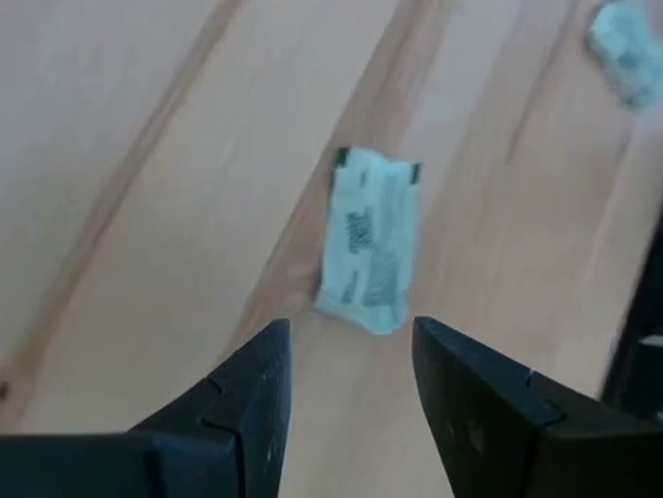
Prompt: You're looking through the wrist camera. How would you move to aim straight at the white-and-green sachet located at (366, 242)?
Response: Right by 0.008 metres, then up by 0.011 metres.

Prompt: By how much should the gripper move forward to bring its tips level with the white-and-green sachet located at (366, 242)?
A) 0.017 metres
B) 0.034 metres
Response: B)

